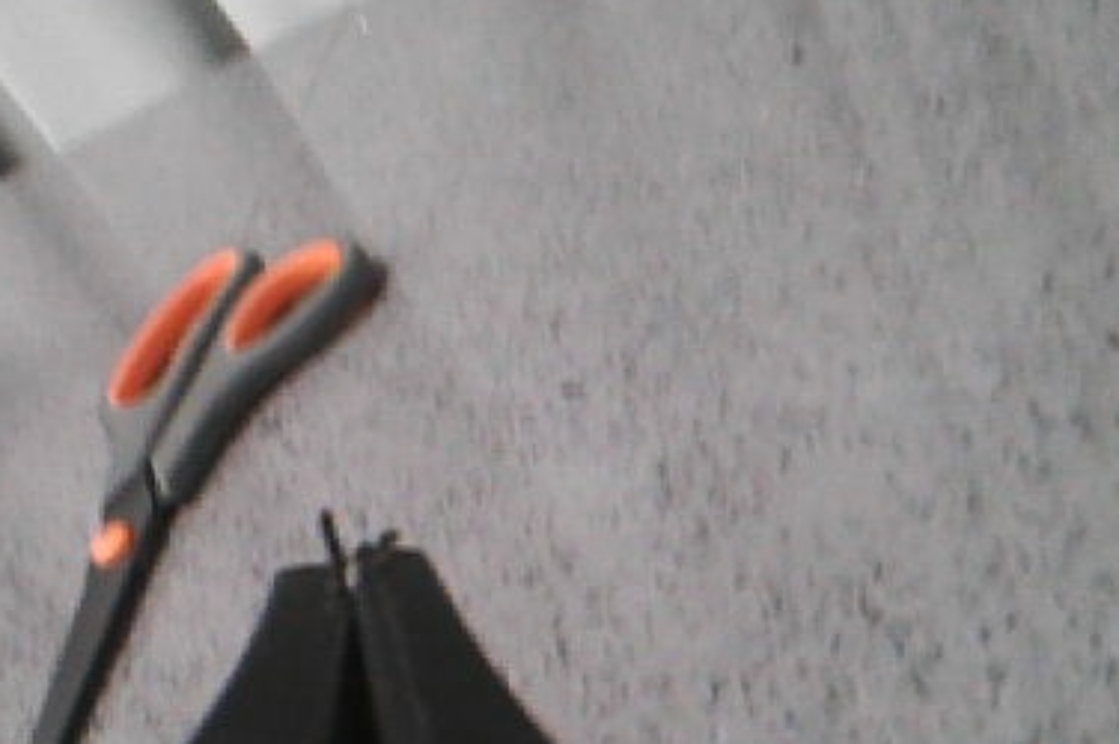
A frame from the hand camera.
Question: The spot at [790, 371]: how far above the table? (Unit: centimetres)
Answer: 0.0

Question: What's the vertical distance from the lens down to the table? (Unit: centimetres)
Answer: 15.1

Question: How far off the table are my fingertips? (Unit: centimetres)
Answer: 8.2

